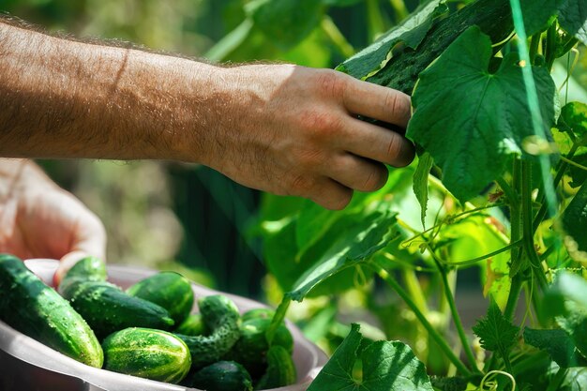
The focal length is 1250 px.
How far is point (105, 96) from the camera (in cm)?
91.2
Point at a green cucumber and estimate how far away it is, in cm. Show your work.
Pixel: (116, 308)
Opposite edges: (70, 298), (173, 323)
Span in pixels = √((173 − 70)² + (323 − 298)²) = 106 px
Actual span ≈ 8.6 cm
Distance from the camera = focal length × actual span / span in pixels = 1250 × 8.6 / 106 = 101.4 cm
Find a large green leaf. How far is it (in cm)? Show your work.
Pixel: (474, 112)
Opposite edges: (454, 193), (488, 37)
Span in pixels = √((488 − 454)² + (193 − 37)²) = 160 px
Actual span ≈ 10.1 cm
Distance from the camera = focal length × actual span / span in pixels = 1250 × 10.1 / 160 = 78.9 cm
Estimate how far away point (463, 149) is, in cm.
78.2
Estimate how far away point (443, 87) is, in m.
0.801
